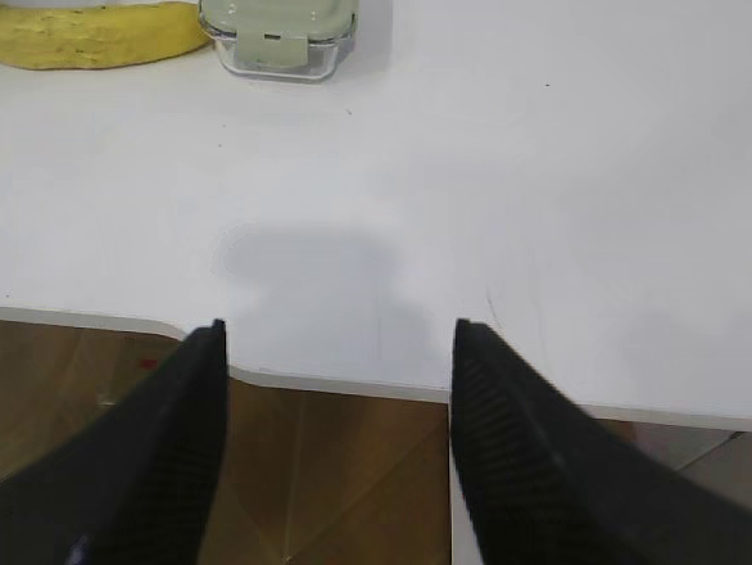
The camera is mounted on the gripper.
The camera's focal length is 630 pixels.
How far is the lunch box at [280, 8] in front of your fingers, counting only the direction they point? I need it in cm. Approximately 34.1 centimeters
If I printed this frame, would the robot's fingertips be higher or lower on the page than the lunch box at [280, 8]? Lower
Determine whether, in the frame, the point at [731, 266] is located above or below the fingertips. Above
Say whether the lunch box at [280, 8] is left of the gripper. Yes
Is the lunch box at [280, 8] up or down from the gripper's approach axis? Up
